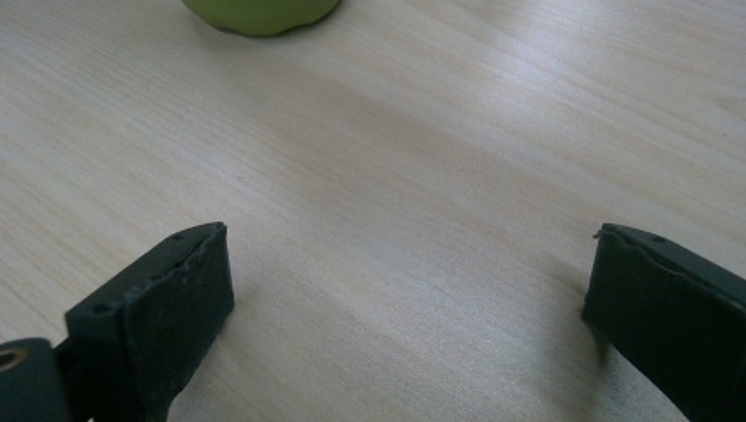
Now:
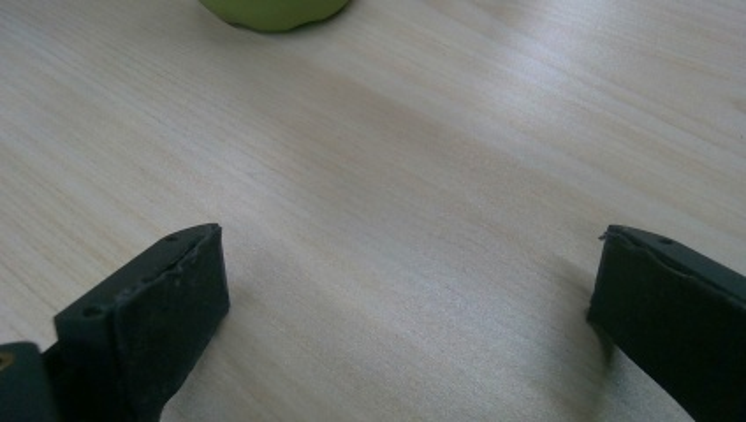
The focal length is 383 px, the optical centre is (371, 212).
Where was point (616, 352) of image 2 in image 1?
[610, 349]
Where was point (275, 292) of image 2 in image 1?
[265, 296]
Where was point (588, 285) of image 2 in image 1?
[581, 284]
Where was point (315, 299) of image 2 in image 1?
[305, 302]
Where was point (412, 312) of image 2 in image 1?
[401, 312]
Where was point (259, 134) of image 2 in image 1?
[248, 138]
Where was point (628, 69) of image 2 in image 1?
[614, 68]
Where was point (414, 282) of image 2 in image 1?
[403, 283]
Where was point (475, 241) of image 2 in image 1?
[464, 241]
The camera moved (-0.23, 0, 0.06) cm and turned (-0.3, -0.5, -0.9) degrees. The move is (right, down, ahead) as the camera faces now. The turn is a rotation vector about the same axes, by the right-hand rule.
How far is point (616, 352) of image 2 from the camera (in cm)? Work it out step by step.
In image 1: (610, 349)
Lens distortion: small
With the camera's turn undone = (610, 349) rotated by (0.3, 0.5, 0.9) degrees = (612, 351)
Parallax in x = 612 − 616 = -4 px, too small to triangulate
Depth ≈ 9.5 cm
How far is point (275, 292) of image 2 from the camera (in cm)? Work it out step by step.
In image 1: (265, 296)
Lens distortion: small
With the camera's turn undone = (265, 296) rotated by (0.3, 0.5, 0.9) degrees = (267, 292)
Parallax in x = 267 − 275 = -8 px, too small to triangulate
Depth ≈ 10.1 cm
